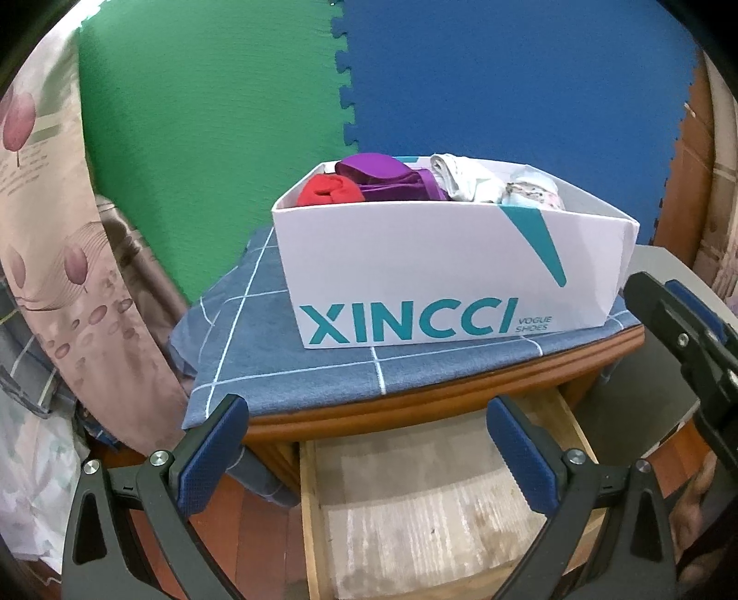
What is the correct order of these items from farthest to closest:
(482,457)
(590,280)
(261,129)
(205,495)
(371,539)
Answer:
(261,129) > (482,457) > (371,539) > (590,280) > (205,495)

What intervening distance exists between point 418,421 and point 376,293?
3.76 inches

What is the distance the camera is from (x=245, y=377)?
19.5 centimetres

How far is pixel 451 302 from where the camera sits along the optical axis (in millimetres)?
193

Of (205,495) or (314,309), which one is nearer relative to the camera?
(205,495)

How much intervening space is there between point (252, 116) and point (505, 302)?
51.8 cm

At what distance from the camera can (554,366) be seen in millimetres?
192

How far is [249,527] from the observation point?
457mm

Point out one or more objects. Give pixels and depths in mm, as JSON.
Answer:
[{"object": "open drawer", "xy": [429, 508], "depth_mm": 292}, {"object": "white box", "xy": [443, 273], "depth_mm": 178}]

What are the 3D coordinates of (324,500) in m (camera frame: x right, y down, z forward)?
(-0.056, 0.241, 0.307)

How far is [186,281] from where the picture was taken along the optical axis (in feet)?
1.898

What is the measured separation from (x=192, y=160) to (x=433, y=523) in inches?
29.01

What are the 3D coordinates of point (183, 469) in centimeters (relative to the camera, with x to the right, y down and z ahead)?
(-5.1, 4.4, 5.8)

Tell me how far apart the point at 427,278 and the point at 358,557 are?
1.061ft

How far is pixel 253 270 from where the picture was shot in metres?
0.336

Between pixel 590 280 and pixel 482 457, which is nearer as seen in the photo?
pixel 590 280

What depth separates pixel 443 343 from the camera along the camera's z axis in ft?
0.702

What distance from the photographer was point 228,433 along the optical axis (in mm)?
85
